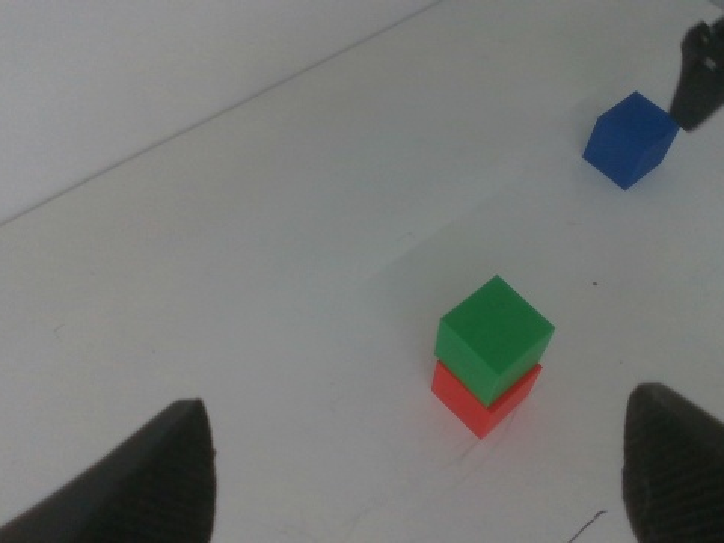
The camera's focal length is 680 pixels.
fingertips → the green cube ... 28.8 cm
